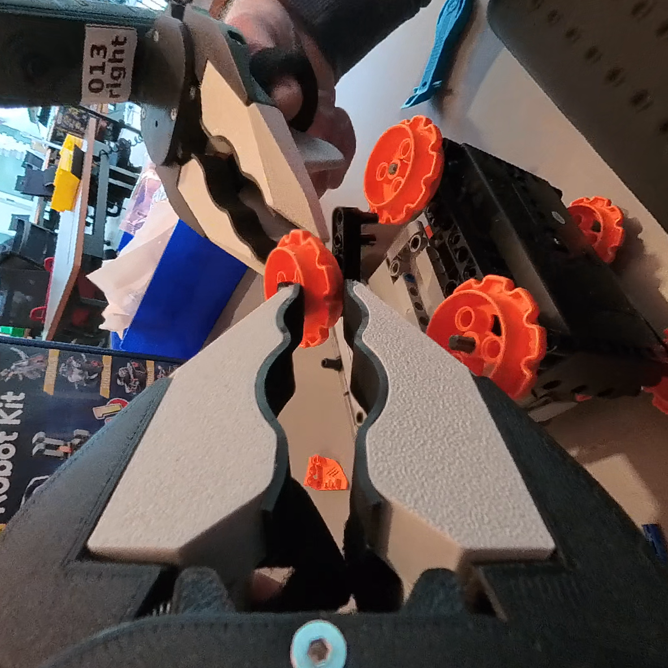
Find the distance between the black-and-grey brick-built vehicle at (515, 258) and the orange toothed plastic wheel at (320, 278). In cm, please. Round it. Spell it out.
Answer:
seven centimetres
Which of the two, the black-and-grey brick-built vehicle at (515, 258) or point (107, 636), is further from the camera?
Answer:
the black-and-grey brick-built vehicle at (515, 258)
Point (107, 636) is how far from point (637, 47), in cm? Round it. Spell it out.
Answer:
twenty-nine centimetres
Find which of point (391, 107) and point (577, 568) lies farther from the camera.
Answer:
point (391, 107)
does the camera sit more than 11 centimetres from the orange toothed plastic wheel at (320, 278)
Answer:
yes
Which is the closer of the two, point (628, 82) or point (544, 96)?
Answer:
point (628, 82)
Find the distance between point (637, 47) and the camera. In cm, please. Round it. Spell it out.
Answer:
twenty-two centimetres
